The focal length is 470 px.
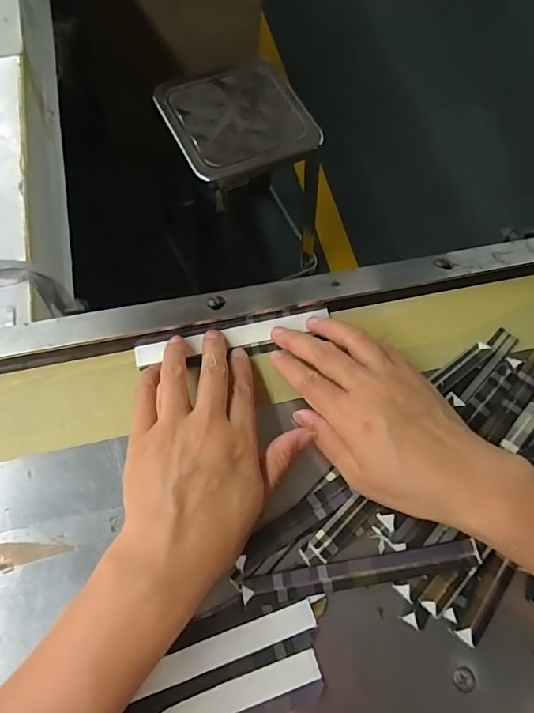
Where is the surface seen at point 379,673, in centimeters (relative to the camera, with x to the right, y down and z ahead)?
(6.4, 18.0, 26.6)

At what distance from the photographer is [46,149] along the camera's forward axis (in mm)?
645

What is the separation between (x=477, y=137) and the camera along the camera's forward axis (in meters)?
1.429

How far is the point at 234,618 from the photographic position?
0.269 m

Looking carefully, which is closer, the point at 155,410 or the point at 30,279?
the point at 155,410

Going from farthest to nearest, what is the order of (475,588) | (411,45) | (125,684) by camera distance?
(411,45), (475,588), (125,684)

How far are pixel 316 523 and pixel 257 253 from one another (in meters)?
1.133

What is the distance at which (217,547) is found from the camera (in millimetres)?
244

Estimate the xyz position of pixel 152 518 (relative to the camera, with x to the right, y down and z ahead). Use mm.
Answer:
(-59, 84, 245)

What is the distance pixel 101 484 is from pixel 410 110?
148.5 cm

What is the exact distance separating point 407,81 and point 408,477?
5.296 ft

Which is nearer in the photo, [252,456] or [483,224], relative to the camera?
[252,456]

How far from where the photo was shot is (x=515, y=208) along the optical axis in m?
1.430

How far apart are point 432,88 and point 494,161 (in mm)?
291

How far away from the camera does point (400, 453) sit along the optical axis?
0.874ft

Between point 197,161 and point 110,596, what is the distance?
0.840 m

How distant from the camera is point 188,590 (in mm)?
233

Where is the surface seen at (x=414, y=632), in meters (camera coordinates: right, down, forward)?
(0.086, 0.161, 0.275)

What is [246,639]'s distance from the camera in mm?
268

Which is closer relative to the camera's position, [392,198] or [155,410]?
[155,410]

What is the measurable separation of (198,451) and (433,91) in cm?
154.2

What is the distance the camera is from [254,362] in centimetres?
33.6

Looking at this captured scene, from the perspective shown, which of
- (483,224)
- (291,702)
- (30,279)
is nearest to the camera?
(291,702)
